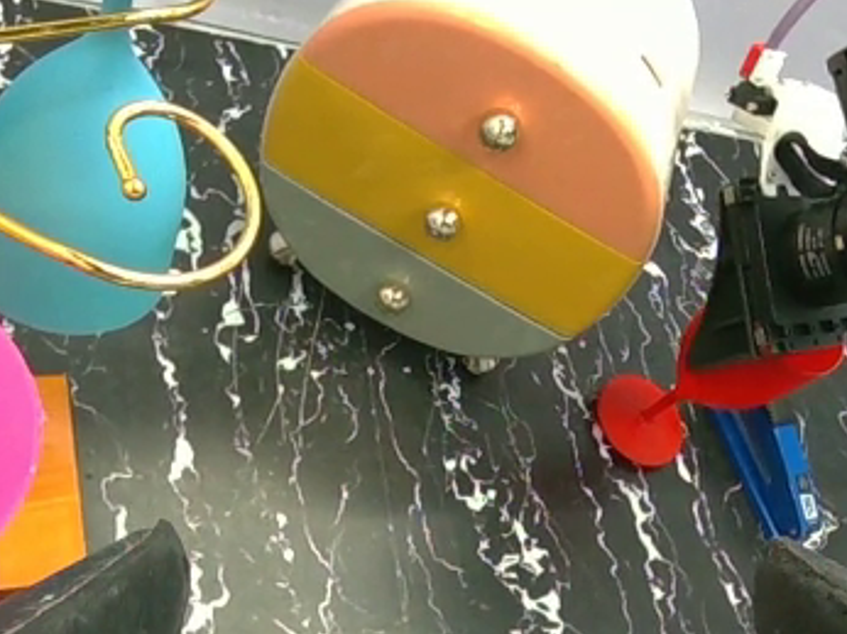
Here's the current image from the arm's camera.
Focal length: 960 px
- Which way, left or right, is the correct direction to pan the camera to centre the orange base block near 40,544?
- left
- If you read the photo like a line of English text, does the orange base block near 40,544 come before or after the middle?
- before
